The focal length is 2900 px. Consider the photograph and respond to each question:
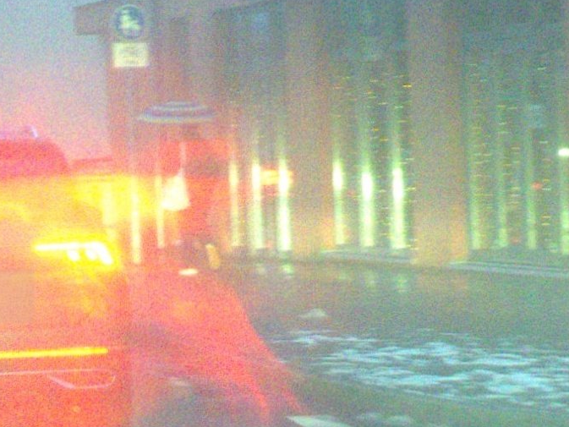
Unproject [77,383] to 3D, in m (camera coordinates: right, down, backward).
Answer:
(-0.95, 0.77, -13.37)

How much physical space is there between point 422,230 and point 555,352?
40.2 feet

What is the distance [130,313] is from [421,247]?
53.5ft

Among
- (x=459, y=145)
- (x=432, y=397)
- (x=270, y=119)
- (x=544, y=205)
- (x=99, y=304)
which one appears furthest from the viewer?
(x=270, y=119)

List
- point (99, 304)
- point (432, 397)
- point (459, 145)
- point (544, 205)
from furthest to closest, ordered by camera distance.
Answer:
point (459, 145) > point (544, 205) > point (432, 397) > point (99, 304)

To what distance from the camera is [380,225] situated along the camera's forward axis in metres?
30.5

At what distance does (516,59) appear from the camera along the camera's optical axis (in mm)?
26830

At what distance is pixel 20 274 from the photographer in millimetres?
13402

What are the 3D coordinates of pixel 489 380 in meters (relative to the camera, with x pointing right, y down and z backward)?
(1.14, 0.92, -16.12)

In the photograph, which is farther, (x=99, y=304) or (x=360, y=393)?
(x=360, y=393)

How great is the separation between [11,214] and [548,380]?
4.13m

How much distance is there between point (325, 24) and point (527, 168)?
5.53 meters

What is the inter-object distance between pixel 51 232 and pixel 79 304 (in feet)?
1.16

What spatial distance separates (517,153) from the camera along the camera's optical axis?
87.9ft

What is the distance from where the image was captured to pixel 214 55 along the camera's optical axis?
37.1m

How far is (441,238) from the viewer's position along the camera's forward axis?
28419 millimetres

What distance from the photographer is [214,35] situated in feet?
111

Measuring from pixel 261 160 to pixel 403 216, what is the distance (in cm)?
539

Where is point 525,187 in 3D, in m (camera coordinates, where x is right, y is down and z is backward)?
(2.24, -0.24, -26.90)

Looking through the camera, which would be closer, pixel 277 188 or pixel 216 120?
pixel 216 120

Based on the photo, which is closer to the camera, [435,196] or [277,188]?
[435,196]

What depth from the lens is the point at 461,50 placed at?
1093 inches

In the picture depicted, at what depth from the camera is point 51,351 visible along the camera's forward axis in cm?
1331
